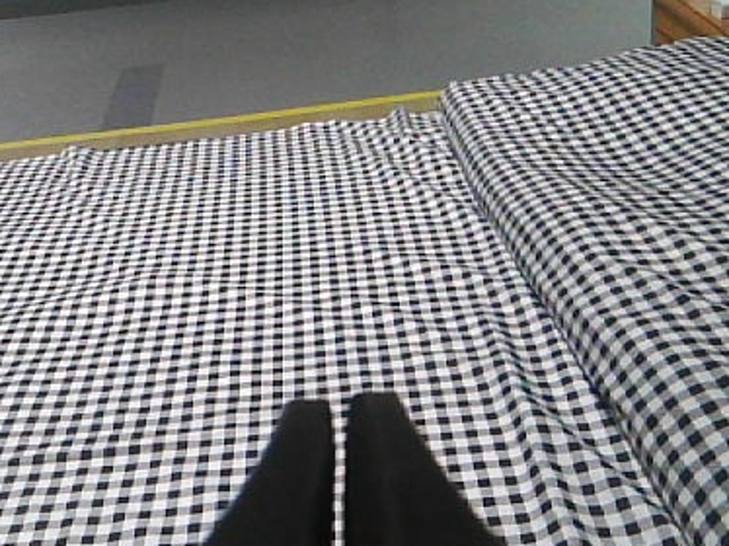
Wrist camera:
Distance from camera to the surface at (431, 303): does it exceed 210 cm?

Nope

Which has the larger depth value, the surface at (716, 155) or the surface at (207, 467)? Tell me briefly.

Farther: the surface at (716, 155)

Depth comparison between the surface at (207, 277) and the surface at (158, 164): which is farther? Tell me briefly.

The surface at (158, 164), by depth.

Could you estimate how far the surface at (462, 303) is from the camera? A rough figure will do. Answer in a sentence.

The surface at (462, 303) sits about 100 cm away.

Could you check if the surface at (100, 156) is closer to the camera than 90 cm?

Nope

